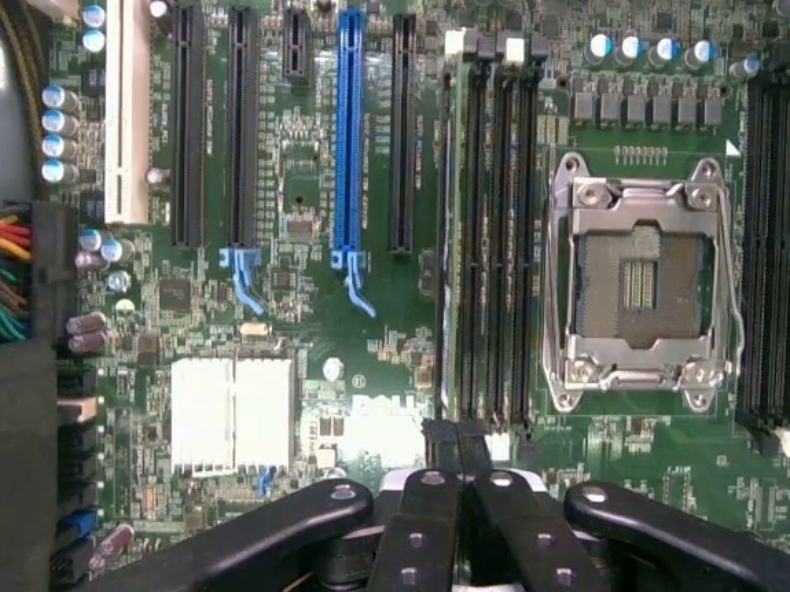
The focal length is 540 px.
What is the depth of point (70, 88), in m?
0.205
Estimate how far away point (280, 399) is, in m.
0.205
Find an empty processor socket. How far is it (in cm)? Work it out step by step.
Pixel: (640, 278)
Endpoints: (642, 179), (642, 390)
Apparent span = 390 - 179 = 211 px
Actual span ≈ 8.4 cm
Distance = focal length × actual span / apparent span = 540 × 8.4 / 211 = 21.5 cm
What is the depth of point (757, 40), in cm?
21.9
